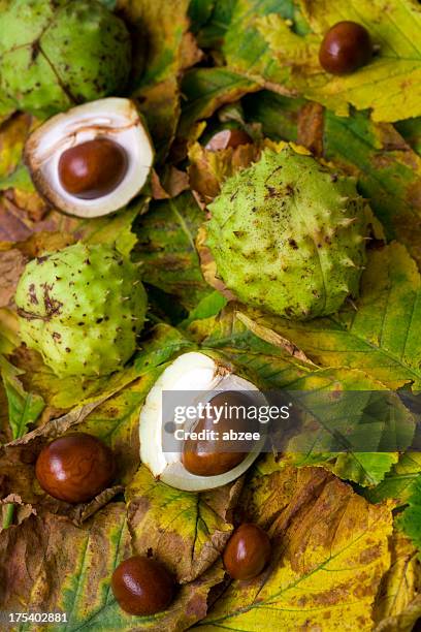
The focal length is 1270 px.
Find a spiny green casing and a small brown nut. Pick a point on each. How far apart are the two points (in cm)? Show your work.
Spiny green casing: pixel (288, 235), depth ≈ 43.9 cm
Small brown nut: pixel (75, 468), depth ≈ 45.3 cm
Difference across the image ≈ 11.1 cm
Depth difference = 45.3 - 43.9 = 1.4 cm
Total distance = √(difference across the image² + depth difference²) = √(11.1² + 1.4²) = 11.2 cm
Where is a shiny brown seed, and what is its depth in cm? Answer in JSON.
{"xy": [215, 449], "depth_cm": 44.3}
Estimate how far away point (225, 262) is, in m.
0.455
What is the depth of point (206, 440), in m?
0.445
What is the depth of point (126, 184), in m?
0.511
